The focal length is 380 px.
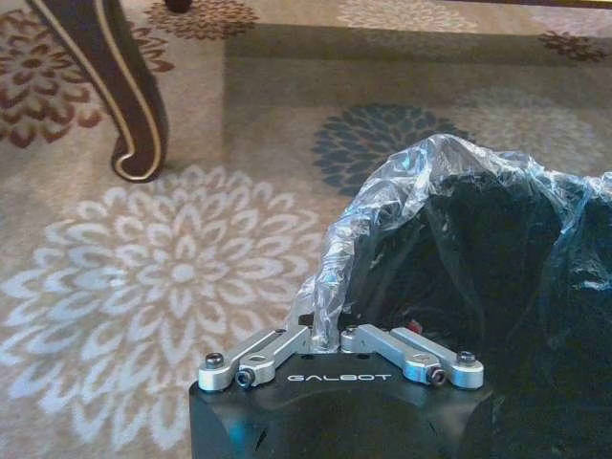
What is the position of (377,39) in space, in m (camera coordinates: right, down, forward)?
(0.204, -0.564, 1.086)

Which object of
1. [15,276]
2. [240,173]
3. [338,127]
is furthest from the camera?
[338,127]

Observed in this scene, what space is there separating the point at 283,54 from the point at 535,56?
75.9 cm

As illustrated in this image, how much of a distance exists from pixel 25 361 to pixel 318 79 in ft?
2.604

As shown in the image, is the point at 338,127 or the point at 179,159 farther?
the point at 338,127

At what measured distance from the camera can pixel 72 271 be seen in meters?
0.527

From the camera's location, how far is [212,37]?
0.999 m

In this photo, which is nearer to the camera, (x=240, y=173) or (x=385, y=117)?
(x=240, y=173)

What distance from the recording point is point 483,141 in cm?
82.1

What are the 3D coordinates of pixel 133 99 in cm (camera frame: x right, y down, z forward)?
(-24.6, -19.0, 53.1)

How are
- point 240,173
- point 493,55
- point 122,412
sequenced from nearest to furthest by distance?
point 122,412 → point 240,173 → point 493,55

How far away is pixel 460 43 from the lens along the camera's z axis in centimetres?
112.5

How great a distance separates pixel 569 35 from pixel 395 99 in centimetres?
82.3

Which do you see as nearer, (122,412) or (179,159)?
(122,412)

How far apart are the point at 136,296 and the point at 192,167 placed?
0.267 meters

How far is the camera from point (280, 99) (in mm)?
844

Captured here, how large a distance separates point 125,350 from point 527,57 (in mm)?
1273

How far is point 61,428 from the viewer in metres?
0.407

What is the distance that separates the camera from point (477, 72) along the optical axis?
3.344 feet

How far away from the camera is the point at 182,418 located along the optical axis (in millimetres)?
425

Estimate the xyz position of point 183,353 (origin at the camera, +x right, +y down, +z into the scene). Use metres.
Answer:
(-0.155, 0.149, 0.471)

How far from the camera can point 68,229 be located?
571mm

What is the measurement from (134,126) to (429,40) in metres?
0.936
